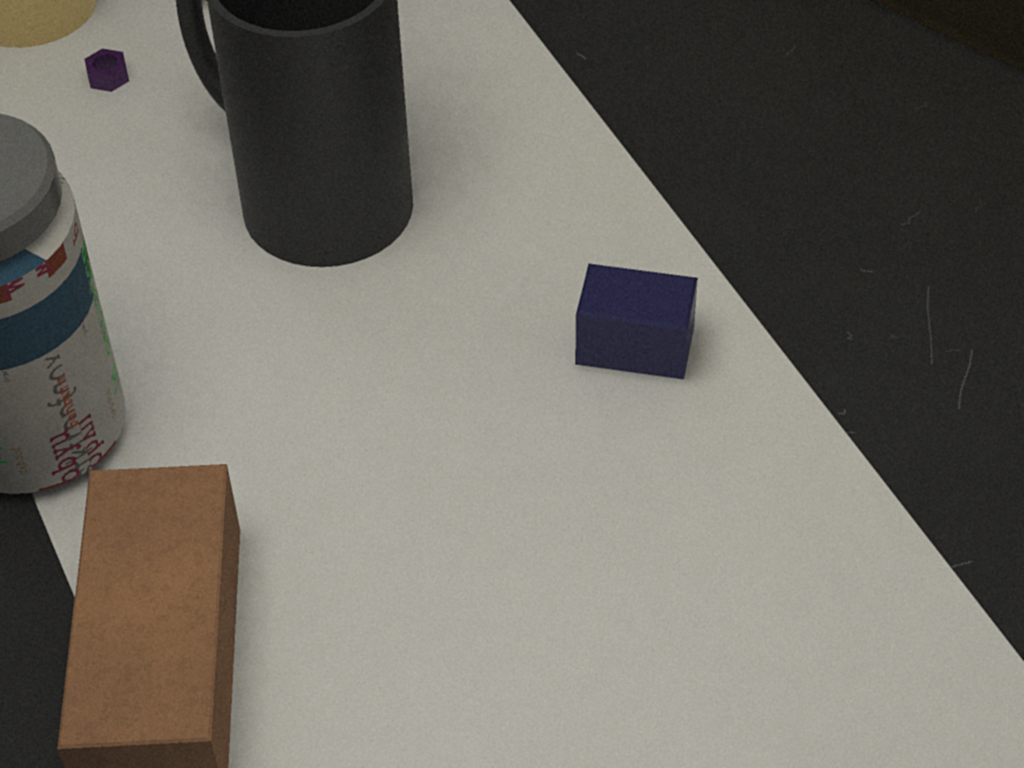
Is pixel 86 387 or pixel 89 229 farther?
pixel 89 229

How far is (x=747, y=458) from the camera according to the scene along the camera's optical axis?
0.686 meters

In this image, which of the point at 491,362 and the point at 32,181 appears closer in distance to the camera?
the point at 32,181

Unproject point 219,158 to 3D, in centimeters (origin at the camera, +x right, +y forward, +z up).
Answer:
(-11.5, 79.1, 8.9)

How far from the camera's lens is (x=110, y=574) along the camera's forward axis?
2.014 ft

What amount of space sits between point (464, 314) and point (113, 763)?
22.5 cm

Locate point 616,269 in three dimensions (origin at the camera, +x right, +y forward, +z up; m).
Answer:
(0.037, 0.707, 0.040)

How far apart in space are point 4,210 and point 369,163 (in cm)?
16.1

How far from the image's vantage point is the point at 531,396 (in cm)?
70.7

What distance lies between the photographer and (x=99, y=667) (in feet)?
1.942

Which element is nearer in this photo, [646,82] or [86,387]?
[86,387]

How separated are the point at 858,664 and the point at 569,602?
0.094 m

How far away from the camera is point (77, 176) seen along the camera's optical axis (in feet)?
2.577

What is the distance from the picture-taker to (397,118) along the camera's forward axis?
2.369 ft

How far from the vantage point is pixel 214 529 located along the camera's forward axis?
62.5 cm

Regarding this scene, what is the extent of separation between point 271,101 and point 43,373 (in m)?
0.127

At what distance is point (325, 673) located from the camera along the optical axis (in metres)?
0.633
